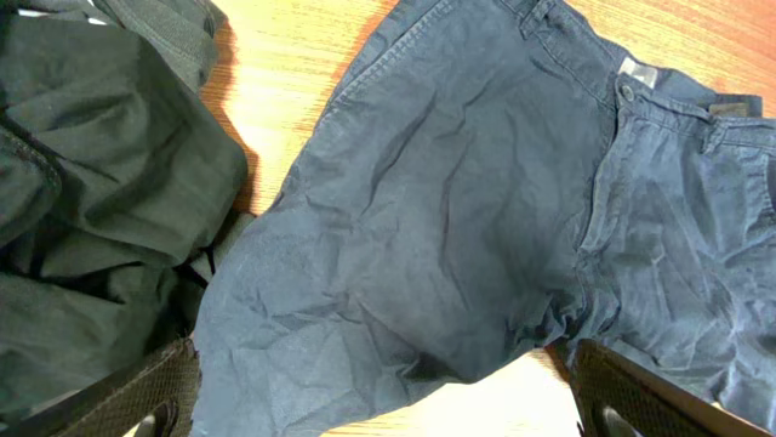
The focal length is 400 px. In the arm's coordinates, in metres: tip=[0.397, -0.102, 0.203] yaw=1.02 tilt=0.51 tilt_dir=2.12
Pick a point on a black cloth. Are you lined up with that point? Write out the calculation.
Black cloth: at (125, 165)
Going straight down, the gripper lands at: (323, 267)
Error right in the picture: about -0.109 m
Error up in the picture: about 0.060 m
Picture right, in the arm's axes = (cos(yaw), sin(yaw)) = (cos(1.02), sin(1.02)) = (0.523, 0.852)
Picture up, in the arm's axes = (-sin(yaw), cos(yaw)) = (-0.852, 0.523)
Move = error right * picture right + error up * picture up = -0.109 * (0.523, 0.852) + 0.060 * (-0.852, 0.523) = (-0.108, -0.061) m
New position = tip + move = (0.397, -0.102) + (-0.108, -0.061) = (0.289, -0.163) m
Distance to move = sqrt((-0.108)^2 + (-0.061)^2) = 0.124 m
Lined up (within 0.02 m)? 0.124 >= 0.02, so no
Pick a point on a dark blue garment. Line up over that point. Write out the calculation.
Dark blue garment: at (524, 206)
Going straight down, the gripper lands at: (323, 267)
Error right in the picture: about 0.165 m
Error up in the picture: about 0.044 m
Picture right, in the arm's axes = (cos(yaw), sin(yaw)) = (cos(1.02), sin(1.02)) = (0.523, 0.852)
Picture up, in the arm's axes = (-sin(yaw), cos(yaw)) = (-0.852, 0.523)
Move = error right * picture right + error up * picture up = 0.165 * (0.523, 0.852) + 0.044 * (-0.852, 0.523) = (0.049, 0.164) m
New position = tip + move = (0.397, -0.102) + (0.049, 0.164) = (0.446, 0.062) m
Distance to move = sqrt(0.049^2 + 0.164^2) = 0.171 m
Lined up before moving (within 0.02 m)? 0.171 >= 0.02, so no
